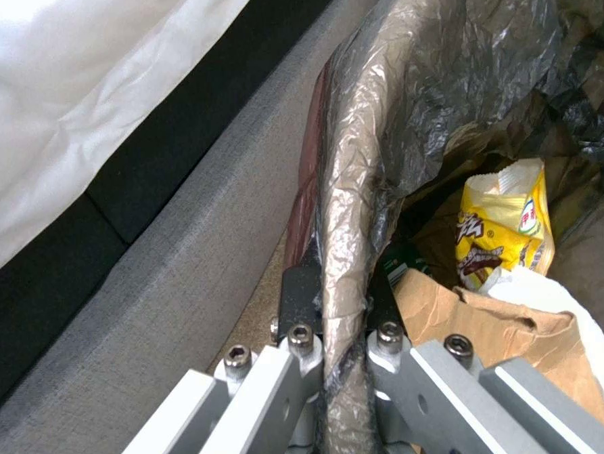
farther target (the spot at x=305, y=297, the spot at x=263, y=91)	the spot at x=263, y=91
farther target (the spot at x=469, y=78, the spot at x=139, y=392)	the spot at x=139, y=392
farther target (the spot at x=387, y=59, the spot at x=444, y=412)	the spot at x=387, y=59
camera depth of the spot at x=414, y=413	85 mm
